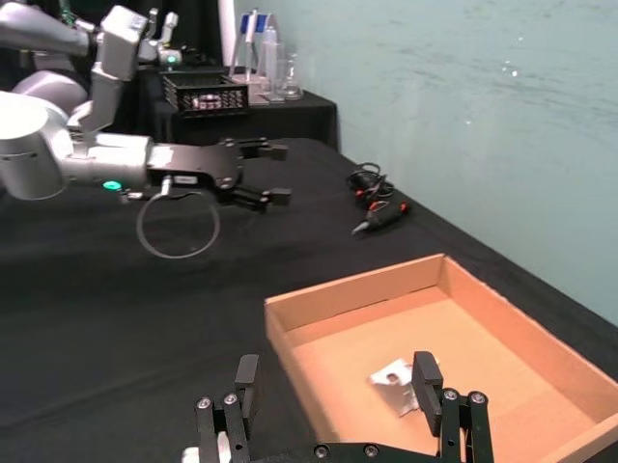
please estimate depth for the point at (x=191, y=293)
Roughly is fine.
40 centimetres
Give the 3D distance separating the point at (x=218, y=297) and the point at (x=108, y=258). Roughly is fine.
16 centimetres
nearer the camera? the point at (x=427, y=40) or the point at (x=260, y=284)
the point at (x=260, y=284)
